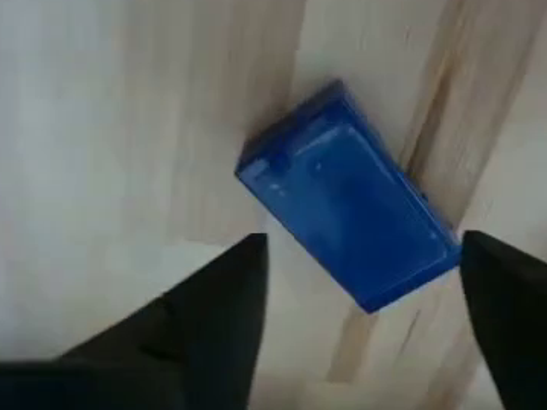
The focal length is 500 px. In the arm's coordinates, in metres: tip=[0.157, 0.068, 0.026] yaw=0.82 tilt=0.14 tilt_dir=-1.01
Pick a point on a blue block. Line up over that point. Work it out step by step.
Blue block: pixel (346, 197)
Going straight down, the gripper lands at: (371, 194)
Offset right in the image ≈ -0.007 m
Offset up in the image ≈ -0.001 m
Image right, in the arm's axes = (cos(yaw), sin(yaw)) = (cos(0.82), sin(0.82)) = (0.682, 0.731)
Image up, in the arm's axes = (-sin(yaw), cos(yaw)) = (-0.731, 0.682)
Move = offset right × image right + offset up × image up = -0.007 × (0.682, 0.731) + (-0.001) × (-0.731, 0.682) = (-0.004, -0.006) m
New position = tip + move = (0.157, 0.068) + (-0.004, -0.006) = (0.153, 0.062) m
Length of the move = √((-0.004)² + (-0.006)²) = 0.007 m
Lined up before moving (within 0.02 m)? 0.007 < 0.02, so yes
